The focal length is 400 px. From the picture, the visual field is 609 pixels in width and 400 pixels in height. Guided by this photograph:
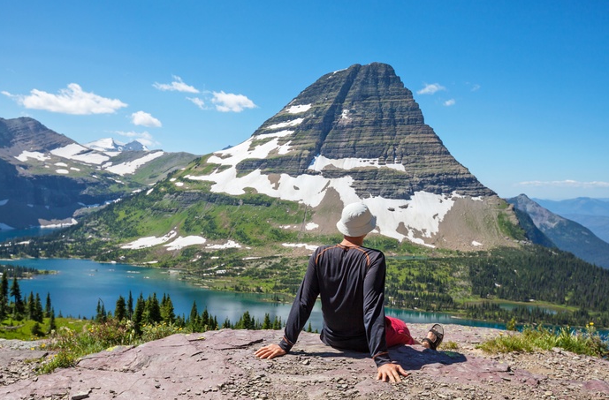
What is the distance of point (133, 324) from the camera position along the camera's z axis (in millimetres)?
13176

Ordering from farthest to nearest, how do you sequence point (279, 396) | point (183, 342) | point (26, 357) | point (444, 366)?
point (26, 357) > point (183, 342) > point (444, 366) > point (279, 396)

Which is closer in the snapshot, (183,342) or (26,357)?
(183,342)

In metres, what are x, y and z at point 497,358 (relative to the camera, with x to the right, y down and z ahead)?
(4.76, 3.95, 9.79)

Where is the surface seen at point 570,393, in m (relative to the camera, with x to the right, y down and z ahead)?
(4.94, 3.61, 7.35)

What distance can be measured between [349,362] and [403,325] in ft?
6.55

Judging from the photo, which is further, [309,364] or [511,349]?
[511,349]

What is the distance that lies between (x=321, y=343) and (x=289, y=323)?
155 centimetres

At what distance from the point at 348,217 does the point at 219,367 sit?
3.95 metres

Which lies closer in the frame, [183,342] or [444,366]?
[444,366]

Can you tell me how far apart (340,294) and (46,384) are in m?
6.11

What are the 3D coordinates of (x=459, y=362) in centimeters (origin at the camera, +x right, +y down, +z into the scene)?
(333, 352, 853)

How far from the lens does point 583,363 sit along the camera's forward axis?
9.45 m

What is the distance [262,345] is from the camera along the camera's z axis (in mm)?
9389

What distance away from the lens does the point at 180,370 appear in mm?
7950

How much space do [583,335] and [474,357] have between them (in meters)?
4.23

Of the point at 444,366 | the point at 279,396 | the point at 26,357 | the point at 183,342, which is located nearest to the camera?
the point at 279,396

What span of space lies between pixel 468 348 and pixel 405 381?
17.7ft

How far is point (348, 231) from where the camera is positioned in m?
8.02

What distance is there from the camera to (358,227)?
7955 millimetres

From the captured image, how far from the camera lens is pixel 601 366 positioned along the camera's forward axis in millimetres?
9409

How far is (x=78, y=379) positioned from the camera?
800cm

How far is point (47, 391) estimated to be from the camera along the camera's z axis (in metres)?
7.48
